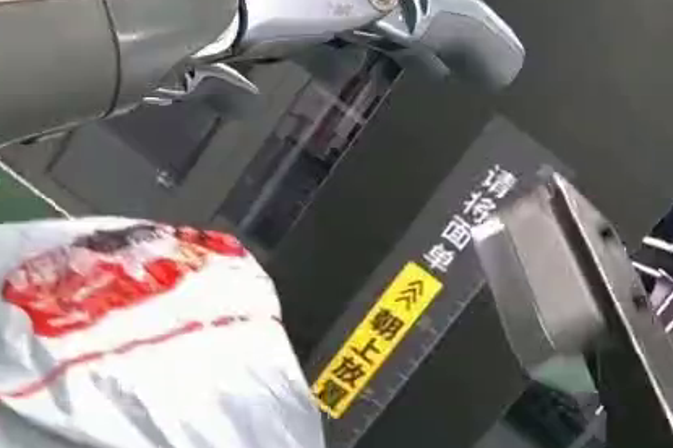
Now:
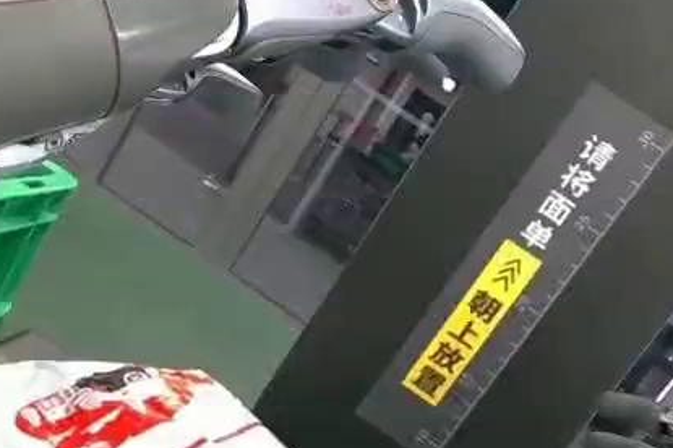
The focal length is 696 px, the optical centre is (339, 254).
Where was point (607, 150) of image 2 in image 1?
[508, 179]
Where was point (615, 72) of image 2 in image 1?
[518, 106]
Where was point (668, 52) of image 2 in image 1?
[568, 91]
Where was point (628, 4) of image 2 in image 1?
[532, 42]
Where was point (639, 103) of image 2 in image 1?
[539, 137]
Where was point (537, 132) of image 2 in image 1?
[443, 159]
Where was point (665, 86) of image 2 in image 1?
[563, 123]
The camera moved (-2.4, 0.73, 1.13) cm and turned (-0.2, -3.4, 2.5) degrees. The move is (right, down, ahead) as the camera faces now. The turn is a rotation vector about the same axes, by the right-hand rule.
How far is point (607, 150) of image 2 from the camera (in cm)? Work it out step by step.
Match in image 1: (508, 179)
Lens distortion: small
With the camera's turn undone = (508, 179) rotated by (0.2, 3.4, -2.5) degrees = (549, 167)
Shift in x = 549 - 607 = -58 px
Pixels from centre = 549 - 339 = 210 px
Depth = (focal length * move right - pixels from centre * move ahead) / shift = (696 * (-2.4) - 210 * 1.13) / (-58) = (-1670.4 - 237.3) / (-58) = -1907.7 / (-58) = 32.9 cm
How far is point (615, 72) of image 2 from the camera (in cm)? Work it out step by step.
Match in image 1: (518, 106)
Lens distortion: small
With the camera's turn undone = (518, 106) rotated by (0.2, 3.4, -2.5) degrees = (556, 92)
Shift in x = 556 - 615 = -59 px
Pixels from centre = 556 - 339 = 217 px
Depth = (focal length * move right - pixels from centre * move ahead) / shift = (696 * (-2.4) - 217 * 1.13) / (-59) = (-1670.4 - 245.21) / (-59) = -1915.61 / (-59) = 32.5 cm
